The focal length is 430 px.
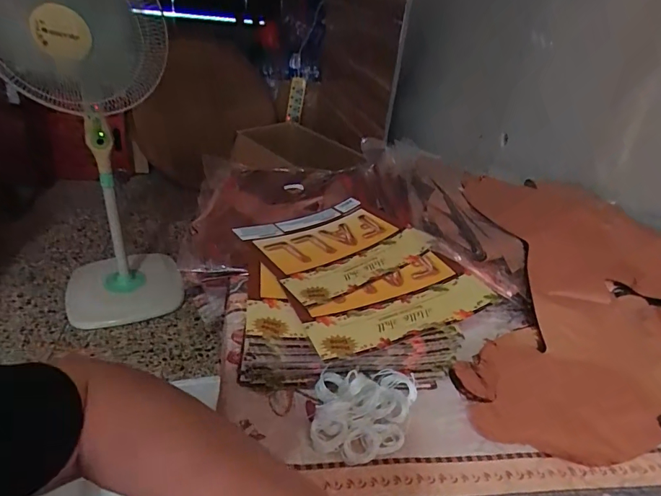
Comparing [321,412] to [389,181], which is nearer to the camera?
[321,412]

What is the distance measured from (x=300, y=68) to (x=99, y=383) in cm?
189.8

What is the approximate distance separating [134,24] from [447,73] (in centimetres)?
91.3

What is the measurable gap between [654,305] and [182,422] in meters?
0.536

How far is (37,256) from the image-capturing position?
1467mm

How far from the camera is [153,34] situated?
1112mm

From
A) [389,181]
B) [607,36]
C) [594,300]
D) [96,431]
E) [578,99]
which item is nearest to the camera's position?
[96,431]

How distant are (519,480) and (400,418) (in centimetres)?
10.8

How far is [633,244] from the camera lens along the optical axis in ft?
1.829

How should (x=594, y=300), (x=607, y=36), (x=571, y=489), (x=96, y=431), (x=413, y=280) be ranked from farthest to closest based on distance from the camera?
(x=607, y=36) → (x=594, y=300) → (x=413, y=280) → (x=571, y=489) → (x=96, y=431)

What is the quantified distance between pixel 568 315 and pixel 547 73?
2.712ft

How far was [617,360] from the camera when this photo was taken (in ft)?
1.529

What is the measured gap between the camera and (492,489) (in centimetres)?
35.3

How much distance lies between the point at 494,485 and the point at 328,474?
0.452 feet

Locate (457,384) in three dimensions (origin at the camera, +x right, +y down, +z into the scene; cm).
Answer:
(12.4, 13.4, 42.1)

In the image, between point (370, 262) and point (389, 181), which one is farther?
point (389, 181)

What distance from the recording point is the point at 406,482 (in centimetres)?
35.1

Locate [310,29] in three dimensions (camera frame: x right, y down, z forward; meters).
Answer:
(-0.109, -1.194, 2.356)

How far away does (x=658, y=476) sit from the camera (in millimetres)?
373

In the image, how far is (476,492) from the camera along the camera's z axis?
351mm

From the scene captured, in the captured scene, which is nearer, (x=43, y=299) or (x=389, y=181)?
(x=389, y=181)

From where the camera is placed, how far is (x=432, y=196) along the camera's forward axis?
572mm

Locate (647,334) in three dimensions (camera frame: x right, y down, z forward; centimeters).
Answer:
(35.8, 9.7, 48.6)
